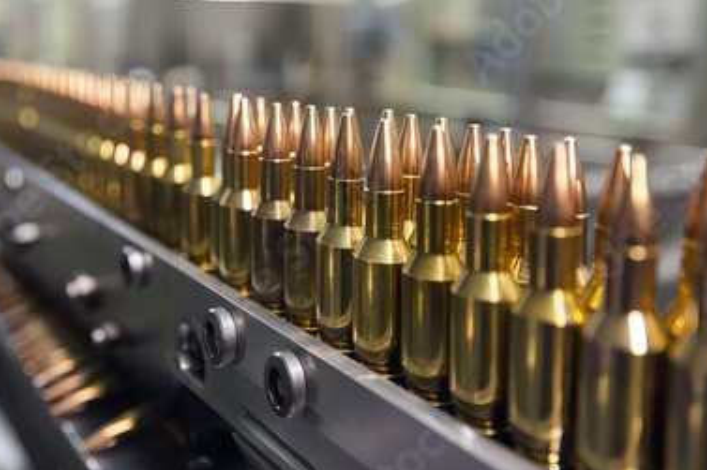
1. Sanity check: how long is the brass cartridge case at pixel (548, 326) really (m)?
about 0.069 metres
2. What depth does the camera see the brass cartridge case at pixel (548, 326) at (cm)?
about 29.2 centimetres
